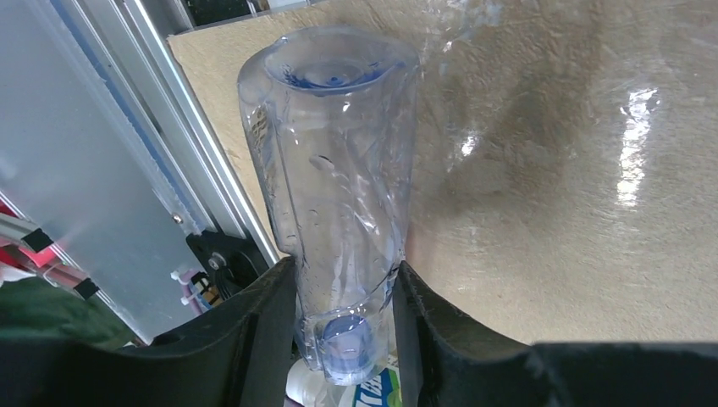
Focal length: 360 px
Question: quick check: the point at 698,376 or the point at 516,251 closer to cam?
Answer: The point at 698,376 is in front.

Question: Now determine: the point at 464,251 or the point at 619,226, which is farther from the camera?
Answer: The point at 464,251 is the more distant one.

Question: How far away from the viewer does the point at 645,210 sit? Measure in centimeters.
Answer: That's 11.0 centimetres.

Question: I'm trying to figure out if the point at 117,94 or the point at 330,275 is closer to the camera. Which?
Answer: The point at 330,275.

